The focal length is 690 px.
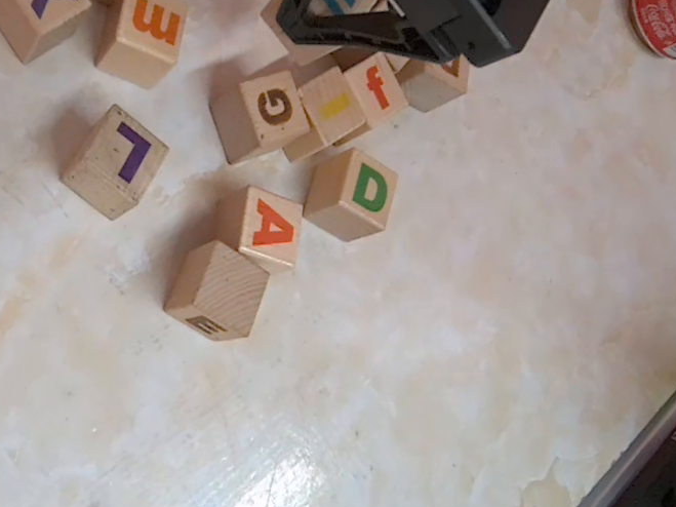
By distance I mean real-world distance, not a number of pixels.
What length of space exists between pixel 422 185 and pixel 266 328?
129 millimetres

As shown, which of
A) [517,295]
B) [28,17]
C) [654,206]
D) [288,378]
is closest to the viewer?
[28,17]

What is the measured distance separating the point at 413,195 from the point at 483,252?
0.055 metres

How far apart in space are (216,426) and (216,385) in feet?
0.056

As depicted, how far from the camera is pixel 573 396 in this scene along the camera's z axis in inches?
17.88

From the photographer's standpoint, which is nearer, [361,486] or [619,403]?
[361,486]

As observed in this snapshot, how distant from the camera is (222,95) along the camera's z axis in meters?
0.337

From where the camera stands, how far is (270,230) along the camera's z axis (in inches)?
12.05

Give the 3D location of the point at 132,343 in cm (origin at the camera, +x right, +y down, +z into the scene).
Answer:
(-8.9, 3.7, 28.8)

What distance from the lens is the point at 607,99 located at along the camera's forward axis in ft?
1.721

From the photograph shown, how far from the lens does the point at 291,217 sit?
0.314 metres

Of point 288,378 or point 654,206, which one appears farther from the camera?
point 654,206

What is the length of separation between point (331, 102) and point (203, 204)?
0.077m

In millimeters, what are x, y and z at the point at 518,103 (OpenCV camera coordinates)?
(102, -86, 470)

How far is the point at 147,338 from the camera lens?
0.293 metres

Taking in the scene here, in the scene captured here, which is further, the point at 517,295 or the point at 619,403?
the point at 619,403

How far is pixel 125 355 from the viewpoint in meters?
0.286

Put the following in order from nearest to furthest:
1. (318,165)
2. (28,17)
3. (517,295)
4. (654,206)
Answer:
(28,17), (318,165), (517,295), (654,206)

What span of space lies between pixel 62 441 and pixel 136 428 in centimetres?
3.4

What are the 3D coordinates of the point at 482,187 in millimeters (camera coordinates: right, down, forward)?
(77, -36, 438)

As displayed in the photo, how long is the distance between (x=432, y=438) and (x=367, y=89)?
0.170 m

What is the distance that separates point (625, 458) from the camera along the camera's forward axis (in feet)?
1.556

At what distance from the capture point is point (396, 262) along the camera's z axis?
388 mm
